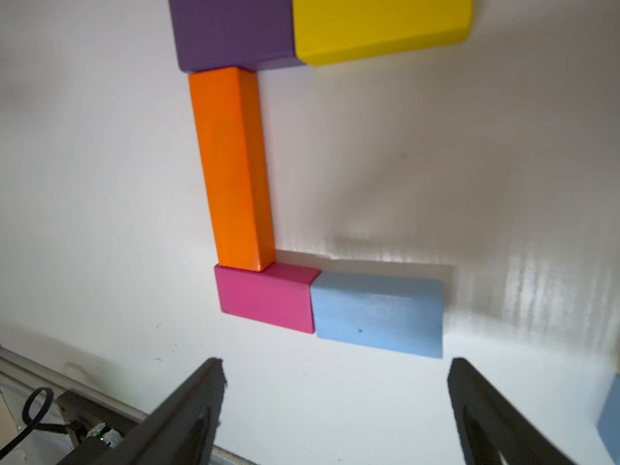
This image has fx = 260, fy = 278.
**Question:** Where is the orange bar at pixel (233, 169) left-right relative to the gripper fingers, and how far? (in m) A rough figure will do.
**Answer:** left: 0.05

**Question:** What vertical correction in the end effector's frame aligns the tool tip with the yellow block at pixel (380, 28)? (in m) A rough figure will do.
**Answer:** up: 0.11

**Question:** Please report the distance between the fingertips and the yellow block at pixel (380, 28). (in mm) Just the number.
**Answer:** 117

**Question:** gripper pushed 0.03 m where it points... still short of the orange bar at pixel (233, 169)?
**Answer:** Yes.

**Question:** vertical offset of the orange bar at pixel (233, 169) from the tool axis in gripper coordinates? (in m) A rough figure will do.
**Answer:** up: 0.06

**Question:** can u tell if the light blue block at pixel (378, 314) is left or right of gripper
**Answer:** right

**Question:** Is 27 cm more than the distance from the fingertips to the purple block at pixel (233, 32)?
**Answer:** Yes.

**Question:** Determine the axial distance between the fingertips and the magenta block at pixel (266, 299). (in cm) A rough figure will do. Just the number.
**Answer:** 5

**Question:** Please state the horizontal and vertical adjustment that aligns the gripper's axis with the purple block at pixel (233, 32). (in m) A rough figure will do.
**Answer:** left: 0.04 and up: 0.11

